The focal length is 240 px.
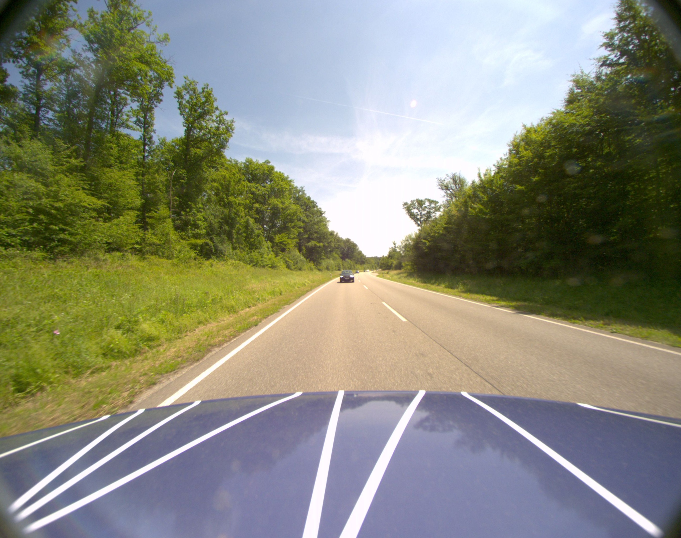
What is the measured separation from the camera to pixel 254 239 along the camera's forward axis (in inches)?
1245

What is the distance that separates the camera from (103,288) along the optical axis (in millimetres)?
8203

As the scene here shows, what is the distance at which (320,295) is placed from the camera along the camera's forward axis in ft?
51.7

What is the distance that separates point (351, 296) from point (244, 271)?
13.8m

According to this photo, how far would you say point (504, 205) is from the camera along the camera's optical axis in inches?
808

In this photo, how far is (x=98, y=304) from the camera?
7.06m

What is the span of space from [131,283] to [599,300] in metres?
18.4

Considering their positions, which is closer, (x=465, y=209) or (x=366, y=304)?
(x=366, y=304)

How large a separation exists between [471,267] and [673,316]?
20036 mm

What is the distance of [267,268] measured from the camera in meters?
31.7

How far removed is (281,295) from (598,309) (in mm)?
15730

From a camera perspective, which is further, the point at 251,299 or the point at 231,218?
the point at 231,218

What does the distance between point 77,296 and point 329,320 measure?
292 inches

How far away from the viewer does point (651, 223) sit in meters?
10.2

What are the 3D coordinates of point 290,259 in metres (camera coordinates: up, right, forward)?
(2.36, -9.68, 44.83)

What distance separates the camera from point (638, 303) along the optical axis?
7.89 m

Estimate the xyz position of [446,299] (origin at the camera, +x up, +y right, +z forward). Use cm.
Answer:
(-144, 545, 1241)

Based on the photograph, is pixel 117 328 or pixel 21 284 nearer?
pixel 117 328

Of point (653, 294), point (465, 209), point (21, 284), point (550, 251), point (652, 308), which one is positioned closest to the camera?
point (21, 284)

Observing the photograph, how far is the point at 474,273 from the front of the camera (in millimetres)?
25098

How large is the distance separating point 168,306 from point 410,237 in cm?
4334

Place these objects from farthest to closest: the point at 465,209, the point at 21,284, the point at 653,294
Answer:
the point at 465,209 → the point at 653,294 → the point at 21,284

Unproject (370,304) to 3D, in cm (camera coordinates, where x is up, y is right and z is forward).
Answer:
(-153, 131, 1107)
